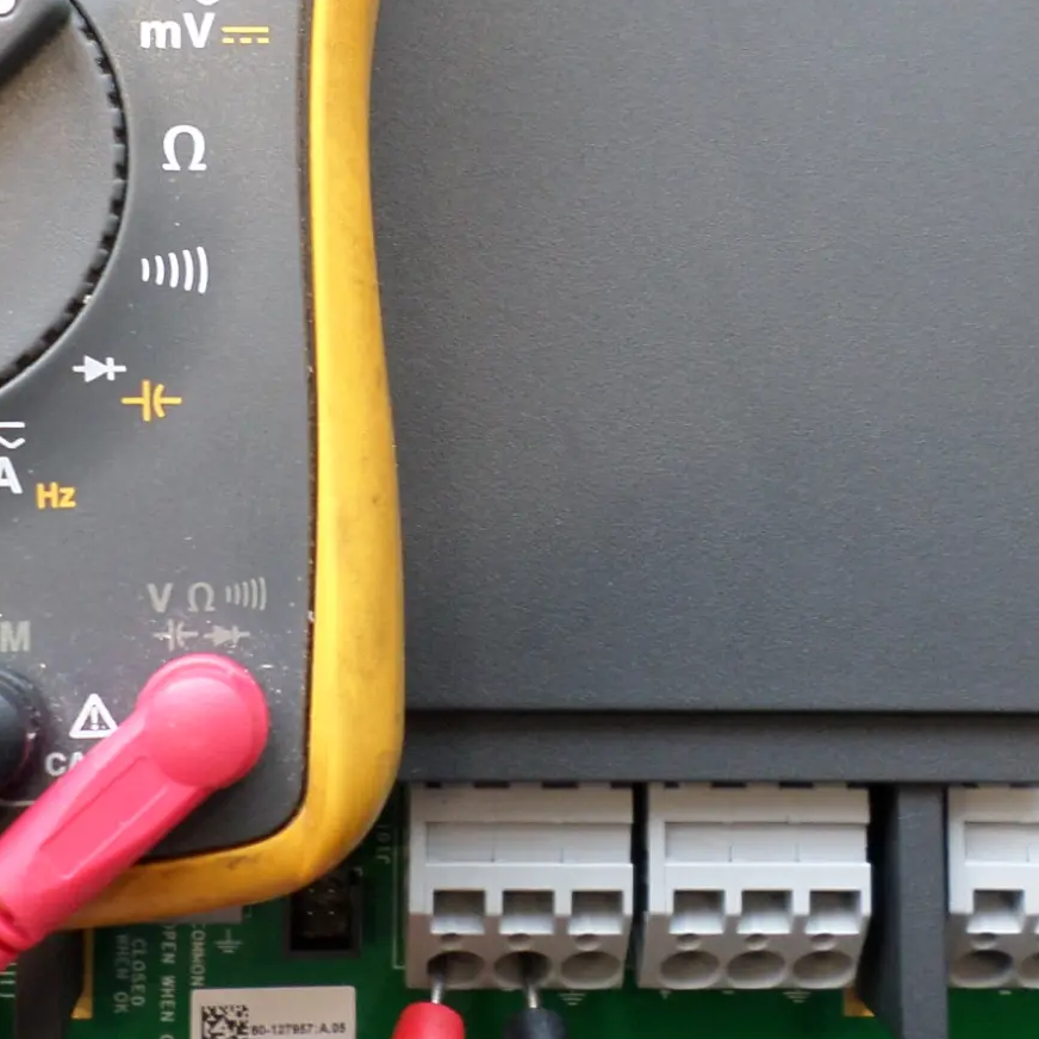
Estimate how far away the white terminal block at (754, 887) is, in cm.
25.1
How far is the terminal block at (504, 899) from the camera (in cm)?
25.0
